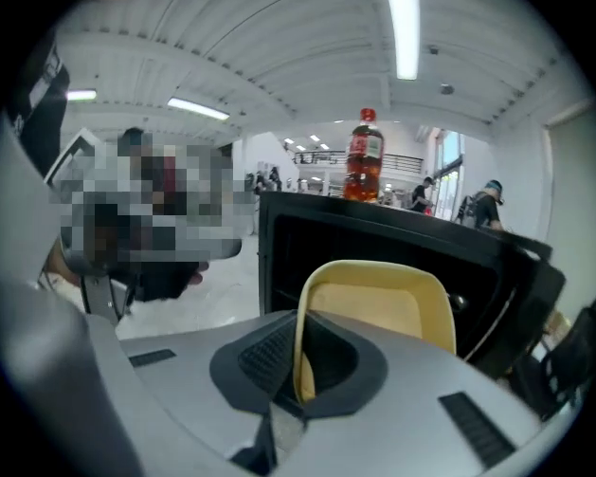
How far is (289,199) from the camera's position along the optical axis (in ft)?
0.722

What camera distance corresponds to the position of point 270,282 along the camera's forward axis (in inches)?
10.83

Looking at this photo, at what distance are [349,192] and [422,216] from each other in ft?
0.419

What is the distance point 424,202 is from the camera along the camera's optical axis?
2.149m

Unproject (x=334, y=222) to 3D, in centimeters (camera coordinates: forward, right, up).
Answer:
(18.9, 4.9, 2.2)

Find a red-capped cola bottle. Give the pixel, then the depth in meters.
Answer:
(363, 158), 0.209 meters

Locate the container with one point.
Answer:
[375,315]

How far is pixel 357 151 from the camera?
20.9 cm

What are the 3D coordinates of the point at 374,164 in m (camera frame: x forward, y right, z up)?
(0.211, 0.131, 0.127)

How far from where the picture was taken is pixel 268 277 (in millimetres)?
274

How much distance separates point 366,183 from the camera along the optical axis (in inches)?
8.73

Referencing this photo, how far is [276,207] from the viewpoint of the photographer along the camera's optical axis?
0.235m

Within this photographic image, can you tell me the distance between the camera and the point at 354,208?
0.560 ft
